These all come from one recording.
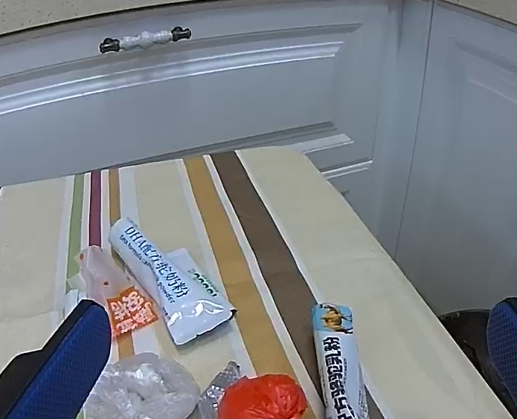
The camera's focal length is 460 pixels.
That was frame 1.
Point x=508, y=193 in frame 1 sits 578mm from the camera.
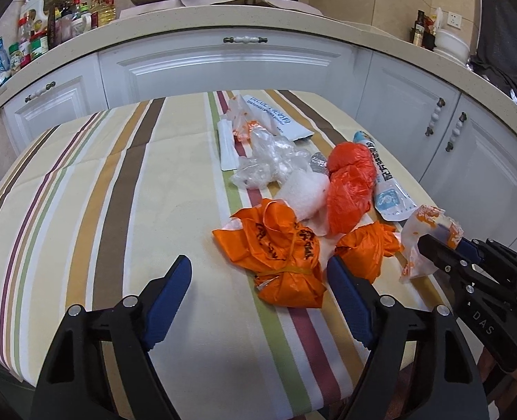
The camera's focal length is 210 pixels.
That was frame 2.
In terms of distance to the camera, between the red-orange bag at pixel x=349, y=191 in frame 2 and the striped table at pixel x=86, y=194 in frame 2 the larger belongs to the striped table.
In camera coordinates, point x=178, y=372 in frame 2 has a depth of 96mm.
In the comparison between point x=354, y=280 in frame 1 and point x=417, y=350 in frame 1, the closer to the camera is point x=417, y=350 in frame 1.
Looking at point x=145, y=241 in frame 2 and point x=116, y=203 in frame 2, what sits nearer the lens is point x=145, y=241 in frame 2.
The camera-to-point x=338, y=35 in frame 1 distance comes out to 663mm.
